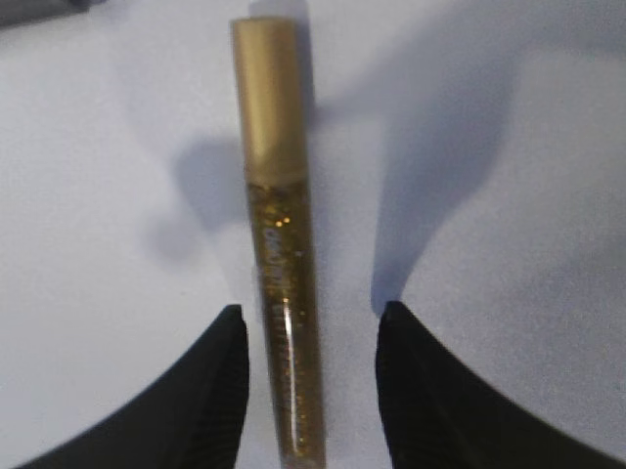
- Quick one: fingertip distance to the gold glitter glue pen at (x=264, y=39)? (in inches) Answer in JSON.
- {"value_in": 2.6}
